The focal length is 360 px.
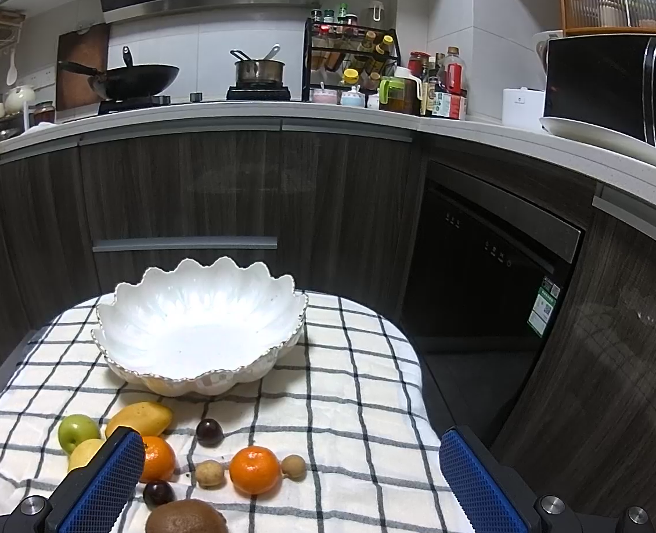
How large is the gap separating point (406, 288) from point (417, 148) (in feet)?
1.416

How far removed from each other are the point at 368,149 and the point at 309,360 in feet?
2.239

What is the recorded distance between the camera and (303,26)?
125.1 centimetres

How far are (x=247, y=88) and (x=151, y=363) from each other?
0.954 meters

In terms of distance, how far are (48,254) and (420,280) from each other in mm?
1192

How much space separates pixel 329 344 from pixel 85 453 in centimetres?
35.1

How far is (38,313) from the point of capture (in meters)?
1.006

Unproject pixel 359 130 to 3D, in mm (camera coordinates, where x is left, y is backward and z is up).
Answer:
(-91, -929, 372)

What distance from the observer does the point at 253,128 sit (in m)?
0.894

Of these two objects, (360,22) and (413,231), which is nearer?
(413,231)

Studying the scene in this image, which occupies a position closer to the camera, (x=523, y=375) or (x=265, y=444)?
(x=265, y=444)

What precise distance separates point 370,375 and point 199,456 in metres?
0.237

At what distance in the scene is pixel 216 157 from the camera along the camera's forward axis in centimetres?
91.2

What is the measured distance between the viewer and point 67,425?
25.3 centimetres

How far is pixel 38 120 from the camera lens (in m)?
1.074

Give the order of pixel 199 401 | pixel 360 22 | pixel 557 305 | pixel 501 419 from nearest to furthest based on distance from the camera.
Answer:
pixel 199 401
pixel 557 305
pixel 501 419
pixel 360 22

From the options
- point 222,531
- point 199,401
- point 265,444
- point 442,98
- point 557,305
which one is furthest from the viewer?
point 442,98

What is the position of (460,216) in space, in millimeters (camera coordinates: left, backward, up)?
(-299, -772, 119)

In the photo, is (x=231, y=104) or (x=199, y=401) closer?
(x=199, y=401)

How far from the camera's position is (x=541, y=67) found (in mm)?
922

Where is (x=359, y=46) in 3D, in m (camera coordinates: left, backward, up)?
(-0.134, -1.153, 0.829)

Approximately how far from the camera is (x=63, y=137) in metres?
0.795

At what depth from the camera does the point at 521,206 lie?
542 millimetres
